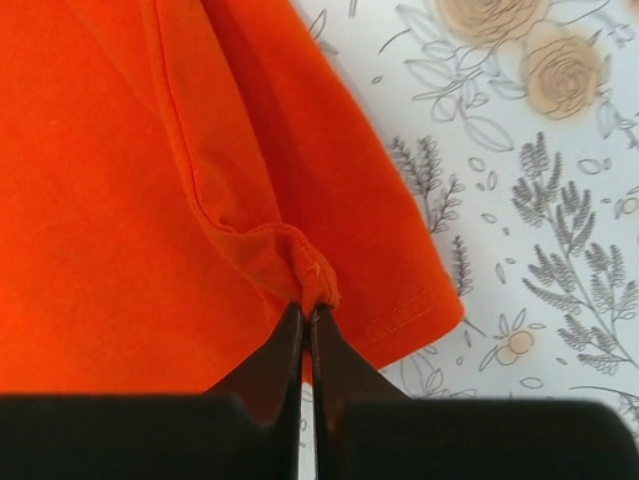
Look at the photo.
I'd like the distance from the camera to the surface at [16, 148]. Close to 171 mm.
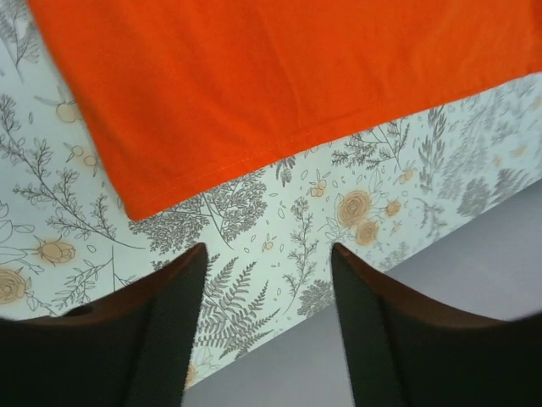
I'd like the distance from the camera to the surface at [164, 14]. Close to 187 mm.
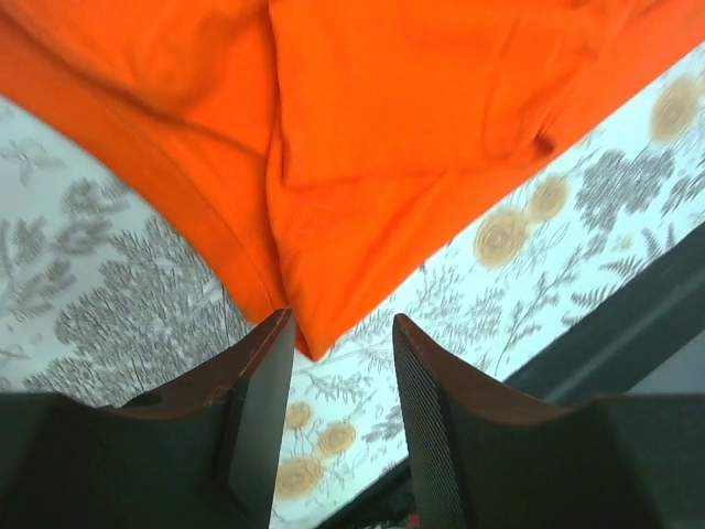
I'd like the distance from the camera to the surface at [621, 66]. Close to 238 mm.
